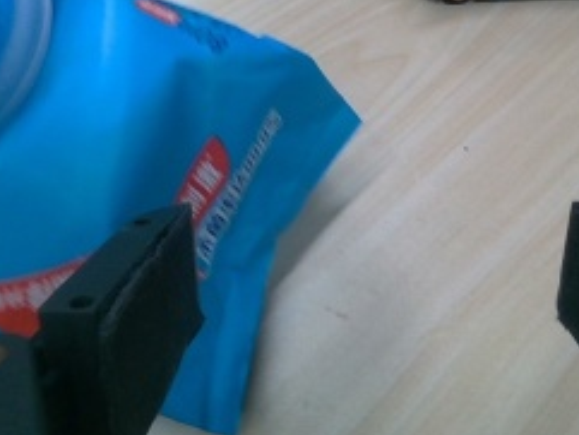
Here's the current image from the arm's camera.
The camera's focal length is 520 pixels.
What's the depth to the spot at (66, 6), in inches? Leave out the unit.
5.2
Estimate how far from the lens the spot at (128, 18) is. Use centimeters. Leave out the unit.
13.4
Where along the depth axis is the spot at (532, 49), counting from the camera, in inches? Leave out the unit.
9.4
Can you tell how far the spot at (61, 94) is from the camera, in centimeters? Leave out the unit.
12.7
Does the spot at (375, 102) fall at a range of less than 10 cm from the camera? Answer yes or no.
no
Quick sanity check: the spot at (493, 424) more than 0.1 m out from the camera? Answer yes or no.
yes
